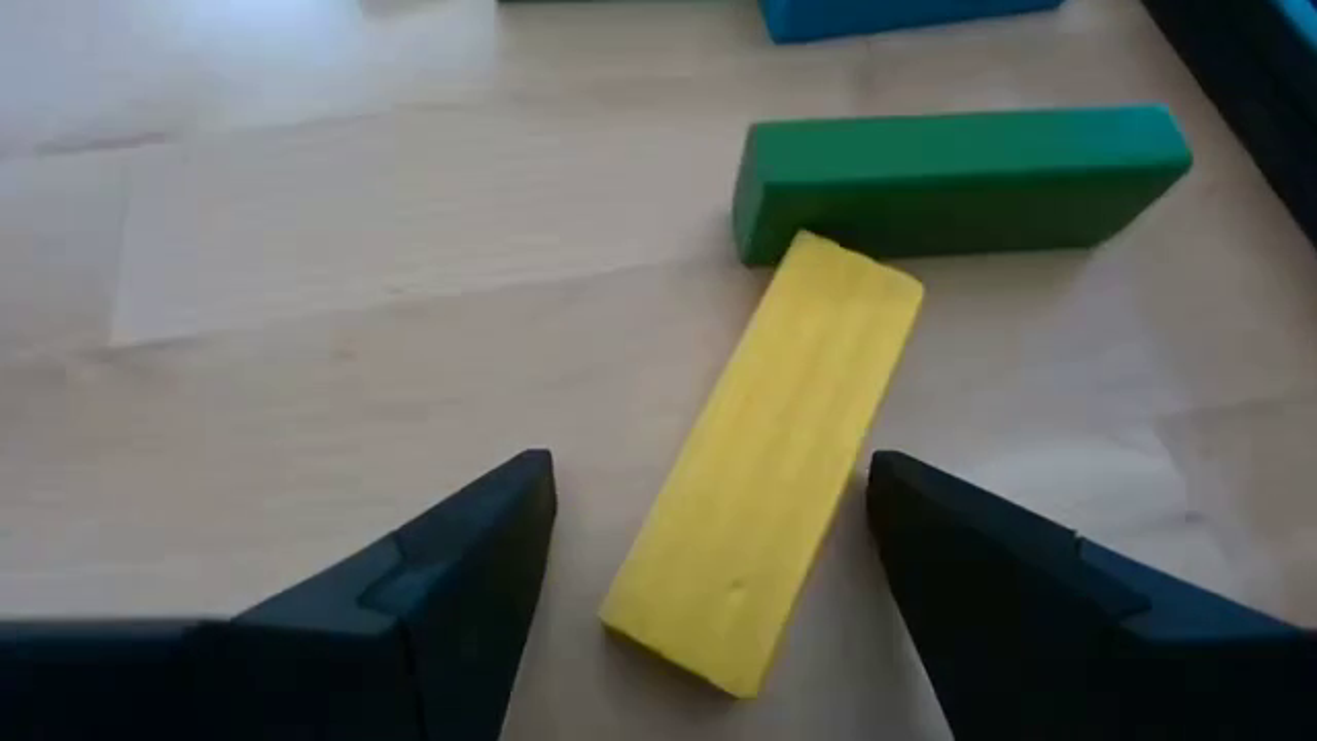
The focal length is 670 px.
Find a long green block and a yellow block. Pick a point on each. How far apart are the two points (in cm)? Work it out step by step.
Long green block: at (959, 184), depth ≈ 11.4 cm
Yellow block: at (768, 488), depth ≈ 10.2 cm
Gap across the image ≈ 6.1 cm
Depth gap = 11.4 - 10.2 = 1.2 cm
Straight-line distance = √(gap across the image² + depth gap²) = √(6.1² + 1.2²) = 6.2 cm
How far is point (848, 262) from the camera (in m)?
0.118
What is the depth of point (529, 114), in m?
0.146
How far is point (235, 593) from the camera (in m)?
0.106
